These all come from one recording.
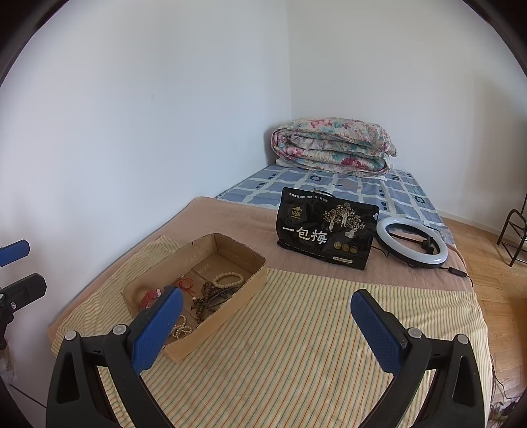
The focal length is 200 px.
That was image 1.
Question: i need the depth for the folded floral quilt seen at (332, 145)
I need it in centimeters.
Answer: The distance between the lens and the folded floral quilt seen at (332, 145) is 104.4 cm.

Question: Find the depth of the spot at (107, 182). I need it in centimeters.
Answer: The picture puts the spot at (107, 182) at a depth of 41.4 cm.

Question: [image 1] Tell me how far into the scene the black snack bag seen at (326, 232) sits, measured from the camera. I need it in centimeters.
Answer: The camera sees the black snack bag seen at (326, 232) at a depth of 45.0 cm.

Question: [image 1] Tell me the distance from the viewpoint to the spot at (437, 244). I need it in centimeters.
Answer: Seen from the camera, the spot at (437, 244) lies at a depth of 45.1 cm.

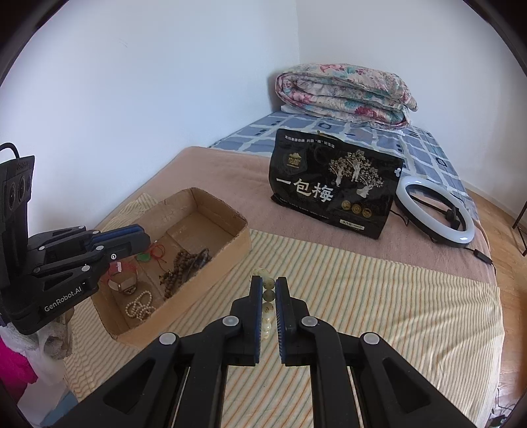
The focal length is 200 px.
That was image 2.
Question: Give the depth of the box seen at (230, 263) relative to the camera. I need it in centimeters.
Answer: From the lens, the box seen at (230, 263) is about 29.3 cm away.

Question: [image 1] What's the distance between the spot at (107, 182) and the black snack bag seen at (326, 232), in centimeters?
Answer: A straight line from the spot at (107, 182) to the black snack bag seen at (326, 232) would be 58.0 cm long.

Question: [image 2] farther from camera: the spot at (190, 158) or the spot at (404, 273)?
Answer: Checking the spot at (190, 158) against the spot at (404, 273), the farther from the camera turns out to be the spot at (190, 158).

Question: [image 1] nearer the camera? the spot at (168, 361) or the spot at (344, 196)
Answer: Checking the spot at (168, 361) against the spot at (344, 196), the one with less depth is the spot at (168, 361).

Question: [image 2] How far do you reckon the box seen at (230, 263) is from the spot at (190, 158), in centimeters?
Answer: In the real scene, the box seen at (230, 263) and the spot at (190, 158) are separated by 43.5 cm, point to point.

